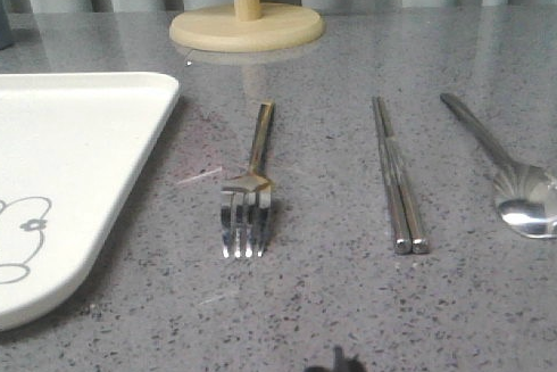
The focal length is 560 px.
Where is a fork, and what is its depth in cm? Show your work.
Location: (251, 188)
Opposite edges: (225, 179), (270, 180)
Size in the image = √((270 − 225)² + (180 − 179)²) = 45 px
True size ≈ 2.2 cm
Depth = focal length × true size ÷ size in the image = 560 × 2.2 ÷ 45 = 27.4 cm
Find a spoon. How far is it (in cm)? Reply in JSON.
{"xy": [512, 165], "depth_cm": 30.4}
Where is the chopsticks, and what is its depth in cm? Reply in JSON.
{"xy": [398, 182], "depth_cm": 28.5}
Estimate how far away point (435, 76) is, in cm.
43.6
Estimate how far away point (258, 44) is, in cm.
50.0
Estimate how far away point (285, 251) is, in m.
0.243
